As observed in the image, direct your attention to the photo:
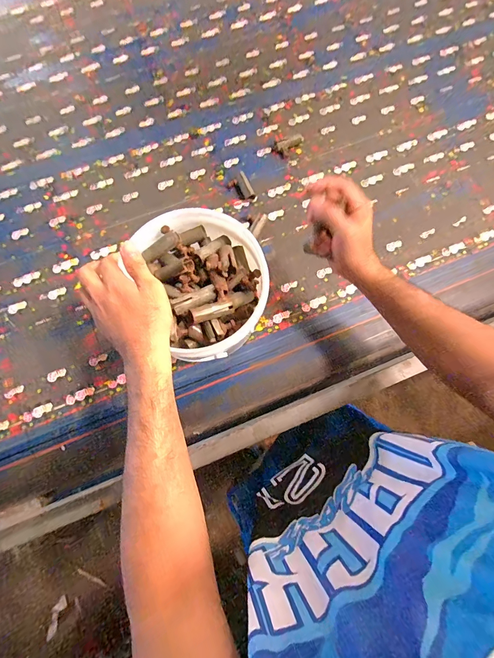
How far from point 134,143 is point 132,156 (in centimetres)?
4.0

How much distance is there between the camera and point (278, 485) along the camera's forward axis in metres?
0.441

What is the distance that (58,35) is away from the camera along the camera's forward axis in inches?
30.40

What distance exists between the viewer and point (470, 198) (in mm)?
638

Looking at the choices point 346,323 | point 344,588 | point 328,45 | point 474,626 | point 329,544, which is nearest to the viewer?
point 474,626

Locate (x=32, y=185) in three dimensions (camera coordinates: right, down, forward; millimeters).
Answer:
(-458, -307, 648)

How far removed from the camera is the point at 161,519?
290 mm

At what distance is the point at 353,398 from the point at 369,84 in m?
0.746

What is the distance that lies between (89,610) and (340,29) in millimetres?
1313

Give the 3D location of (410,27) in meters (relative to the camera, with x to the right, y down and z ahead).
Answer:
(0.424, -0.783, 0.786)

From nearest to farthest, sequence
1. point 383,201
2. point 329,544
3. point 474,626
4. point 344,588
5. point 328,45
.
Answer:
point 474,626 → point 344,588 → point 329,544 → point 383,201 → point 328,45

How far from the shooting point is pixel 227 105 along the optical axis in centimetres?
70.0

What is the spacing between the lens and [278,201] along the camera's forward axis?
636mm

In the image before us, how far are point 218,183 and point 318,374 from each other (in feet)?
1.465

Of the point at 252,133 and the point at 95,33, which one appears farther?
the point at 95,33

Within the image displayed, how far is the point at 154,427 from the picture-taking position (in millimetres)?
318

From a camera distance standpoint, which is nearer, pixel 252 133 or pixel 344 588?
pixel 344 588

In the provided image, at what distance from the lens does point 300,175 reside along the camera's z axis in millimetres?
652

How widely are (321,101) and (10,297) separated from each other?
0.798 meters

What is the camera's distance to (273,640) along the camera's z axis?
0.216m

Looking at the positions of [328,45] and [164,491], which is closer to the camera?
[164,491]

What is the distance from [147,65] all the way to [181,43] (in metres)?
0.109

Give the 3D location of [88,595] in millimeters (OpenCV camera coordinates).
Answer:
(-237, 399, 454)
